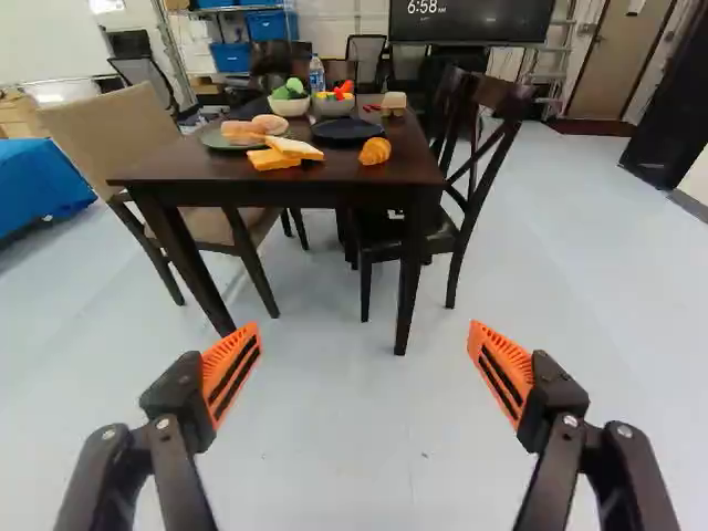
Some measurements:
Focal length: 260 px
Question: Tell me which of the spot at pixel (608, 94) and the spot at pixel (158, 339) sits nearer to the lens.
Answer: The spot at pixel (158, 339), I think.

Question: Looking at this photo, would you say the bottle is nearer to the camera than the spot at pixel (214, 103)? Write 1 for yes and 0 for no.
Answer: 1

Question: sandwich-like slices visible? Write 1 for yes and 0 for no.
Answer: 1

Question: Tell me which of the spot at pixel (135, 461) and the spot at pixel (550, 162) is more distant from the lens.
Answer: That would be the spot at pixel (550, 162).

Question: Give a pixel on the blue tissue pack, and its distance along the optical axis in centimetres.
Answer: There isn't a blue tissue pack in this view.

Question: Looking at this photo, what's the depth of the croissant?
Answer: That's 64.5 cm.

